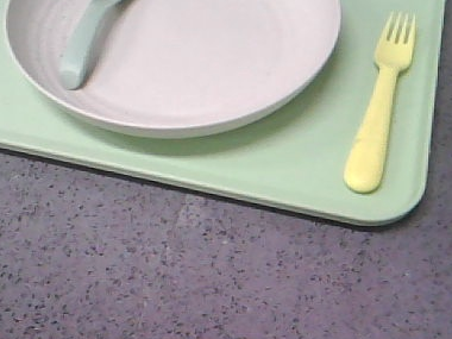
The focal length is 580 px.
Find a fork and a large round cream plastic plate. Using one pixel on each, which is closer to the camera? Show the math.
Fork: at (363, 173), depth ≈ 34.7 cm
Large round cream plastic plate: at (209, 49), depth ≈ 41.5 cm
Depths: 34.7 < 41.5
Closer: fork
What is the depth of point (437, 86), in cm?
39.9
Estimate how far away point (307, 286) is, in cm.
31.9
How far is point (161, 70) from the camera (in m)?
0.404
